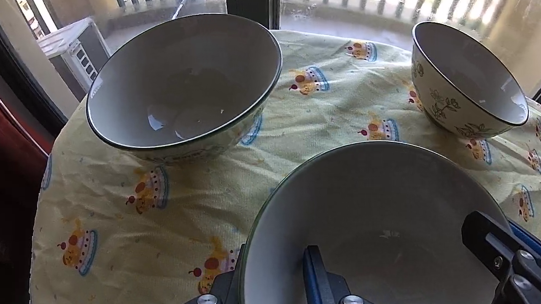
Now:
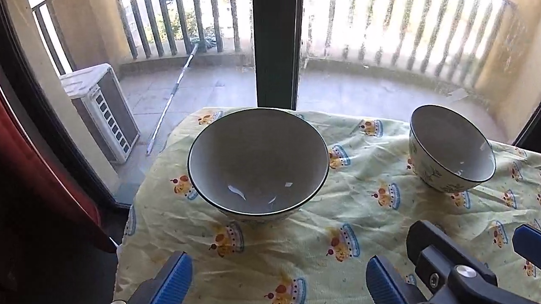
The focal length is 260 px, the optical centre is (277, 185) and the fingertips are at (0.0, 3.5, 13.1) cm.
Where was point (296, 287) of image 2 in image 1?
[233, 262]
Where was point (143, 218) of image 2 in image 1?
[59, 167]
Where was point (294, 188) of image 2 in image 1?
[236, 113]
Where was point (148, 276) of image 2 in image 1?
[60, 239]
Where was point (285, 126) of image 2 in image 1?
[228, 32]
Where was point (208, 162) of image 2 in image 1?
[120, 89]
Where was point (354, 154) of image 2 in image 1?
[336, 78]
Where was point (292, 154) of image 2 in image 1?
[237, 70]
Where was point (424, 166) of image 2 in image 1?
[434, 95]
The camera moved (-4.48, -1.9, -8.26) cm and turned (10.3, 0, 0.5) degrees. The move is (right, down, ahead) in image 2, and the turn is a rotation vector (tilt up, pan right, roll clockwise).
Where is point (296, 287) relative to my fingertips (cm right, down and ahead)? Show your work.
In image 1: (233, 262)
Lens distortion: small
With the camera's turn undone = (233, 262) rotated by (-10.3, 0, -0.5) degrees = (231, 317)
Shift in x = 231 − 296 = -65 px
Pixels from centre = 231 − 277 = -46 px
Depth = (focal length × move right − pixels from centre × move ahead) ÷ shift = (260 × (-4.48) − (-46) × (-8.26)) ÷ (-65) = (-1164.8 − 379.96) ÷ (-65) = -1544.76 ÷ (-65) = 23.8 cm
Right of the camera ≈ 1.8 cm
Down from the camera ≈ 9.9 cm
From the fingertips = (right, down, depth) − fingertips = (1.8, 9.9, 23.8) − (0.0, 3.5, 13.1) = (1.8, 6.4, 10.7) cm
Between the fingers? no
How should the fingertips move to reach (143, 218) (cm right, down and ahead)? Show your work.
In image 1: (59, 167)
Lens distortion: too large to triangulate
Estimated depth ≈ 24.7 cm
Right of the camera ≈ -14.1 cm
Down from the camera ≈ 3.5 cm
From the fingertips = (right, down, depth) − fingertips = (-14.1, 3.5, 24.7) − (0.0, 3.5, 13.1) = (-14.1, 0.0, 11.6) cm
Between the fingers? no
